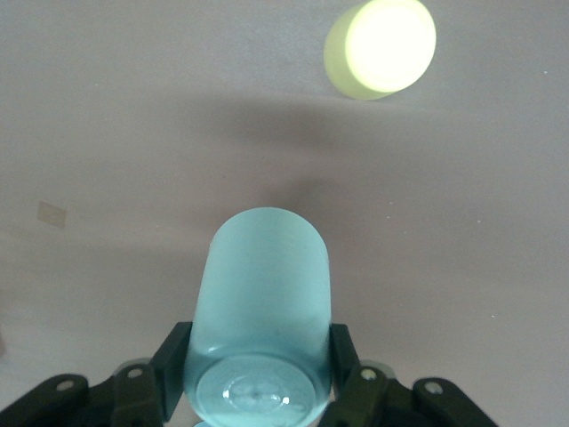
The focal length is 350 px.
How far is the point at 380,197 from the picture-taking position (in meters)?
0.335

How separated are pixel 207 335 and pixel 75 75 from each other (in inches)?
11.77

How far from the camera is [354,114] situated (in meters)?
0.308

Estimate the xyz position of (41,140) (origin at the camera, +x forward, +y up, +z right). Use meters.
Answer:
(0.334, 0.072, -0.240)

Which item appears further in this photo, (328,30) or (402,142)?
(402,142)

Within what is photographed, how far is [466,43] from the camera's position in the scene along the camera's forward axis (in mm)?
282

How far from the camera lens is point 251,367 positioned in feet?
0.391

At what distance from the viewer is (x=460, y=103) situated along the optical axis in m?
0.299

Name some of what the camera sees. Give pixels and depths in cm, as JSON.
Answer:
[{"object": "yellow cup", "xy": [380, 49], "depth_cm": 21.5}]

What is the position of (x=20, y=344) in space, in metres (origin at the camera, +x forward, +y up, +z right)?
(0.434, -0.165, -0.338)

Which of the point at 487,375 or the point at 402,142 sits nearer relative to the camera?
the point at 402,142

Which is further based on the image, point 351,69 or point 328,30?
point 328,30

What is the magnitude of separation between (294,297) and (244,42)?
0.239 m

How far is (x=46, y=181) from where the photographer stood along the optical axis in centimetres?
34.9

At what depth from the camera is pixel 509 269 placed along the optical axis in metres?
0.355

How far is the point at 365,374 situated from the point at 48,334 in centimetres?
46.1

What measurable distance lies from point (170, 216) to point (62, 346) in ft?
0.799

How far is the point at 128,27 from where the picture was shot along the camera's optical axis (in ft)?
0.958
